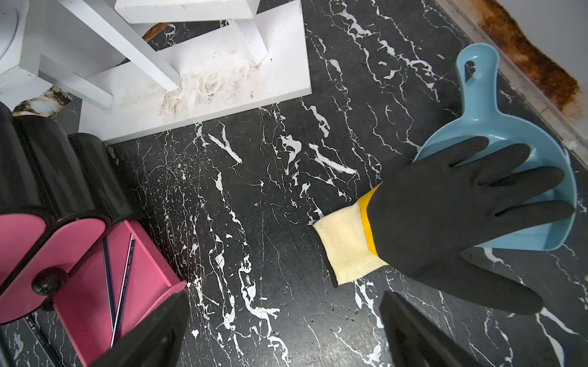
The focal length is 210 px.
Tell me the distance from the camera to the surface at (212, 56).
A. 29.0 inches B. 60.3 inches C. 13.9 inches D. 6.7 inches

C

The surface at (212, 56) to the surface at (508, 231), how far?
A. 33.3 inches B. 17.8 inches C. 62.6 inches D. 117.4 inches

B

What's farther from the viewpoint: the white stand seen at (207, 79) or the light blue dustpan seen at (484, 127)?
A. the light blue dustpan B. the white stand

B

Okay, the surface at (269, 24) versus the surface at (455, 91): which one's closer to the camera?
A. the surface at (269, 24) B. the surface at (455, 91)

B

In this picture, how far from the camera is the surface at (301, 189)?
A. 6.2 inches B. 3.4 inches C. 11.3 inches D. 20.7 inches

C

Does the surface at (506, 263) fall at a range of less than 3.5 inches from the camera?
A. No B. Yes

A

Depth of the surface at (493, 169) from the viewer?
A. 11.9 inches B. 8.4 inches C. 5.9 inches

B

